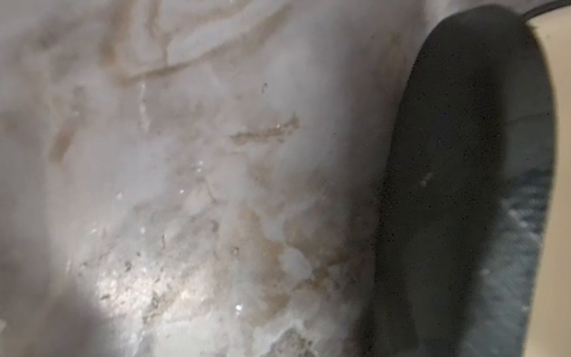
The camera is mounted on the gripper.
Prompt: depth from camera for point (75, 182)
A) 4.0 centimeters
B) 2.8 centimeters
C) 8.5 centimeters
D) 5.8 centimeters
Response: C

Prompt: Estimate the distance between the camera and point (385, 62).
A) 12.7 centimeters
B) 22.2 centimeters
Response: A

Prompt: depth of point (302, 179) relative to point (106, 74), how much more
A) 3.6 centimeters
B) 6.4 centimeters
Response: A

